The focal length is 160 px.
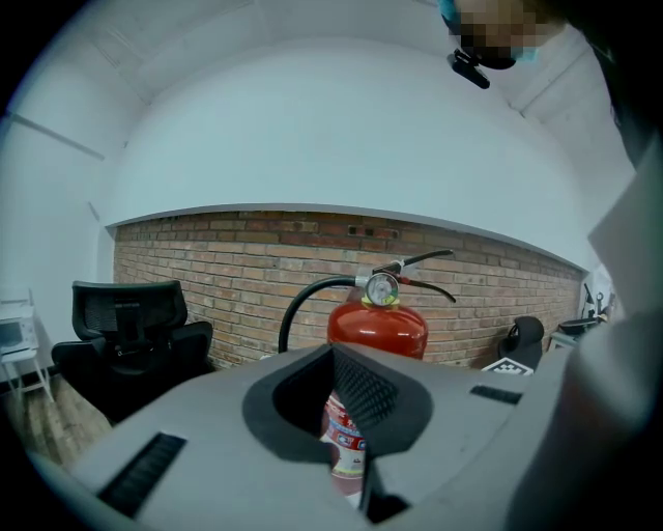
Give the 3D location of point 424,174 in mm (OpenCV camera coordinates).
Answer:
(382, -377, 526)

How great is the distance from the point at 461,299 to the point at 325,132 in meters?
1.01

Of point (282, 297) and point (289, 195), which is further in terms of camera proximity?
point (282, 297)

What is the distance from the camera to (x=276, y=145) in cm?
54.5

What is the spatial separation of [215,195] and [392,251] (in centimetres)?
82.3

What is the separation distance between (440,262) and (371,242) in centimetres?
36.2

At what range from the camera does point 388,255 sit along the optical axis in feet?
2.21

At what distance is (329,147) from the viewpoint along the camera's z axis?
1.763ft

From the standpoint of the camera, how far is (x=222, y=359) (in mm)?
703

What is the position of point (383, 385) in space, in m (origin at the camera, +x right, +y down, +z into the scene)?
(0.025, 0.055, 0.060)

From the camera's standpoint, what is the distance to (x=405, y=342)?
14.2 cm

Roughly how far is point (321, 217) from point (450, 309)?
0.78 metres

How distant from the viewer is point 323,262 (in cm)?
68.7

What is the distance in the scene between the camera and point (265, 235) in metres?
0.70

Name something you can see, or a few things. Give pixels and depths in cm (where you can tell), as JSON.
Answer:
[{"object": "black office chair", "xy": [128, 324]}, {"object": "rough brick wall", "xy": [206, 259], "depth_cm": 71.4}, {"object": "small round pressure gauge", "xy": [380, 290], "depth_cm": 16.9}, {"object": "smooth black hose", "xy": [297, 299], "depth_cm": 20.9}]

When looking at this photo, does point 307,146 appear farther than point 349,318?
Yes

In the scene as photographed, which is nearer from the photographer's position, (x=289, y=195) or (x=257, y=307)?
(x=289, y=195)

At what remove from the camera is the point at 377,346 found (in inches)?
5.59
